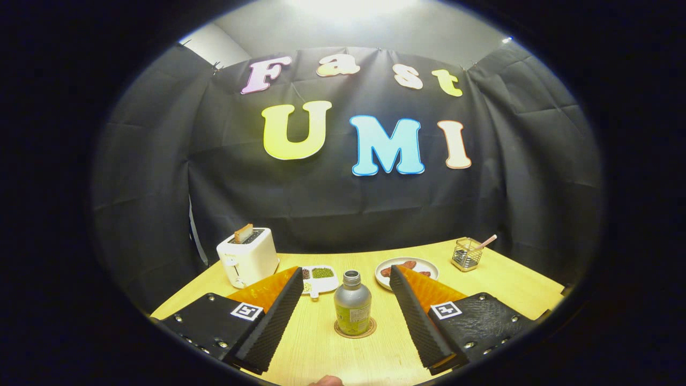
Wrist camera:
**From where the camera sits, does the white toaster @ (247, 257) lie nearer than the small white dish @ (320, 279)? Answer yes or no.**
yes

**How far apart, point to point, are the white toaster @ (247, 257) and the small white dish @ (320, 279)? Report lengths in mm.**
228

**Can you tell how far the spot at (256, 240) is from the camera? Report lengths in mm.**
438

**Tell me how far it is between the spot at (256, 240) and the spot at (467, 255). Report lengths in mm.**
664

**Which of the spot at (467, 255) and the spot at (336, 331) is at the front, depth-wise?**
spot at (336, 331)

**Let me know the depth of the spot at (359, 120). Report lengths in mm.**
713

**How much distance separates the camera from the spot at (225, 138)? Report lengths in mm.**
639

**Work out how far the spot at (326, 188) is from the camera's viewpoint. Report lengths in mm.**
719

